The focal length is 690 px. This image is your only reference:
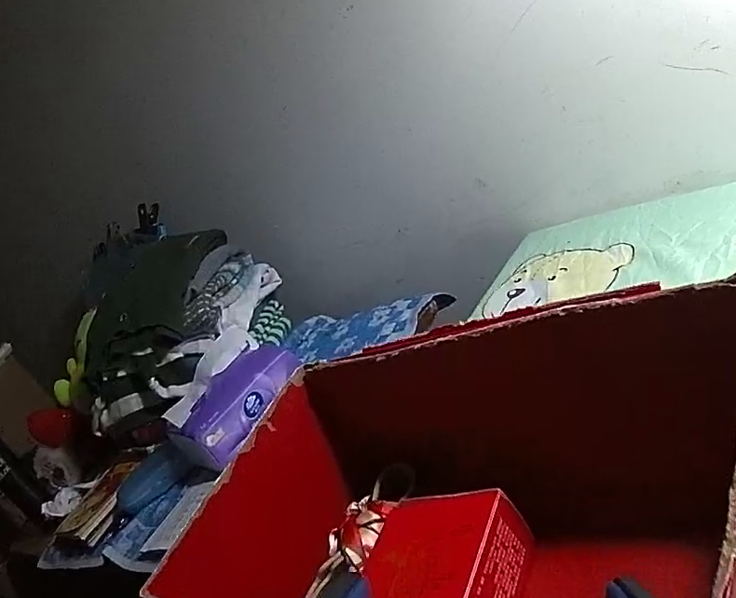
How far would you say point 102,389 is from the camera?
35.36 inches

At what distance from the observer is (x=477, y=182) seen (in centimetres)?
81.2

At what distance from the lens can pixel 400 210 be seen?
893 mm

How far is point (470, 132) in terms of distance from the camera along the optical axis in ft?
2.555

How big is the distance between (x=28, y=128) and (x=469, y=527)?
118.5 cm

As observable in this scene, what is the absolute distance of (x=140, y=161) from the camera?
108.8 cm

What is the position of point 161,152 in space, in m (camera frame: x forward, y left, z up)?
(1.051, 0.328, 0.237)

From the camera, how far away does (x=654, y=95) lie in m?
0.643

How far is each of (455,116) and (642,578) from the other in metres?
0.581

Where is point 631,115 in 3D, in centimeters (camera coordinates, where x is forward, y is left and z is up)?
(66.9, -26.3, 19.9)

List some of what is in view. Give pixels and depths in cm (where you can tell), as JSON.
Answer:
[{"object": "small red gift box", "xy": [448, 567], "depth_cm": 34.0}, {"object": "coiled ribbon cord", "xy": [355, 529]}]

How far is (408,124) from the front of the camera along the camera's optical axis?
81.4 centimetres

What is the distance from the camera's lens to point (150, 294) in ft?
2.842

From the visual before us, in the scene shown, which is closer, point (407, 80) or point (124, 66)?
point (407, 80)

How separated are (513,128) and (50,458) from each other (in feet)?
2.913

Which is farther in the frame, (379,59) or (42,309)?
(42,309)

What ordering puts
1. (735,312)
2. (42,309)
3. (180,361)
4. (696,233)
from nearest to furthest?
(735,312) → (696,233) → (180,361) → (42,309)

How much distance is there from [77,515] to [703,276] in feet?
2.699
